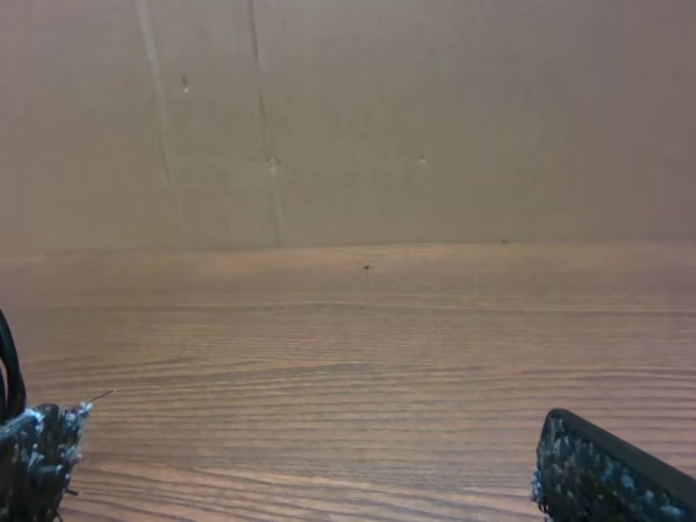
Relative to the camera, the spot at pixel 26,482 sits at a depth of 0.07 m.
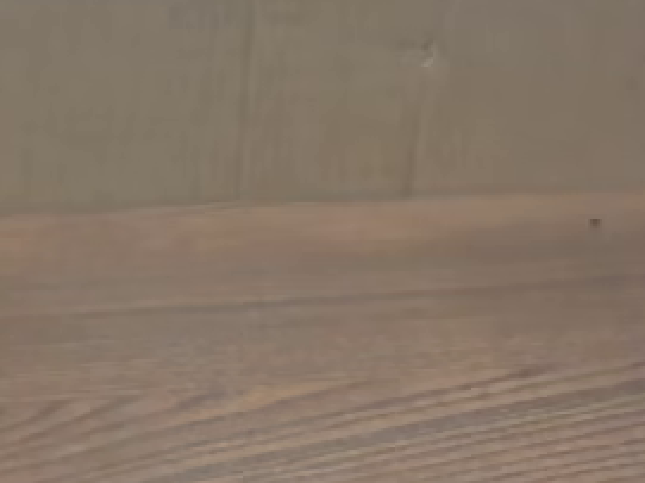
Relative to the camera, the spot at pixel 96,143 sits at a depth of 0.58 m.
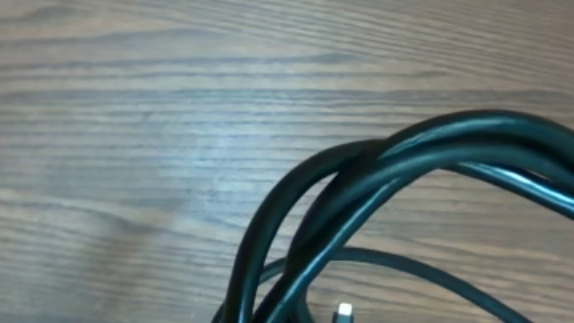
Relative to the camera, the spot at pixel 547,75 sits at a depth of 0.41 m.
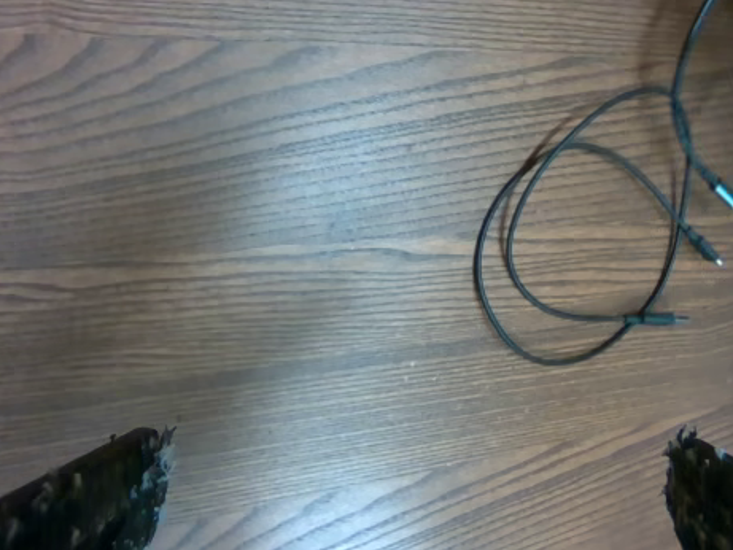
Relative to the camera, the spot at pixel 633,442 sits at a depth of 0.39 m.
